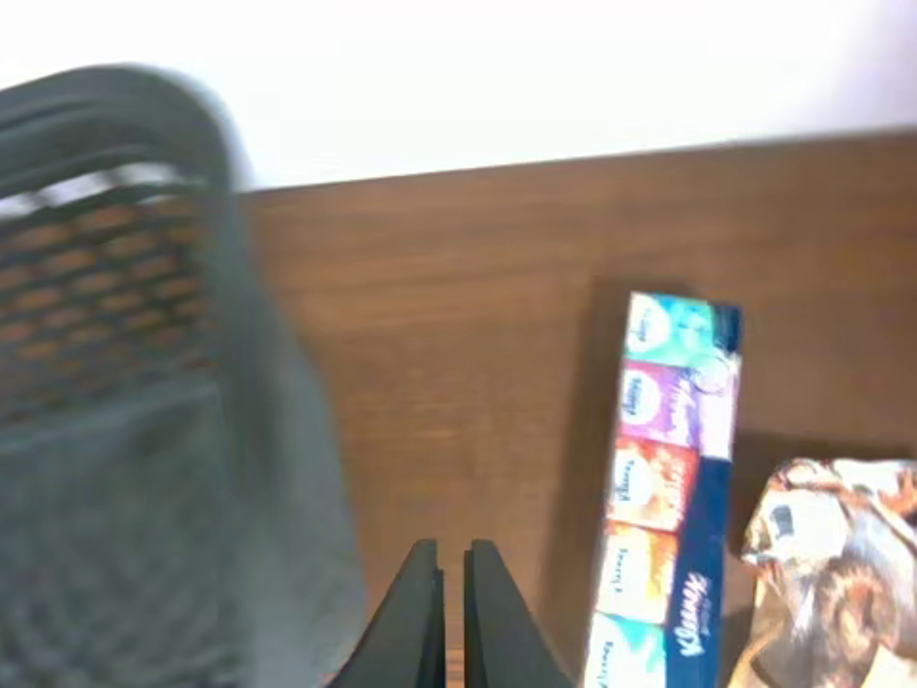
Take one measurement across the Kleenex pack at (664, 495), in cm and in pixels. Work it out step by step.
Real size ~ 7.1 cm
Edge pixels: (609, 489), (727, 503)
Apparent size = sqrt((727 - 609)**2 + (503 - 489)**2) = 119 px
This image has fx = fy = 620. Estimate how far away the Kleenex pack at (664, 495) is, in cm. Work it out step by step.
Depth = focal length * real size / apparent size = 620 * 7.1 / 119 = 37.0 cm
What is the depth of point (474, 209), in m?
0.54
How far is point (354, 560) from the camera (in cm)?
43.9
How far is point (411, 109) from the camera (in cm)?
49.6
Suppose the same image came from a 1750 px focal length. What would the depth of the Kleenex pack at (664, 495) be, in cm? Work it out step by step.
Depth = focal length * real size / apparent size = 1750 * 7.1 / 119 = 104.4 cm
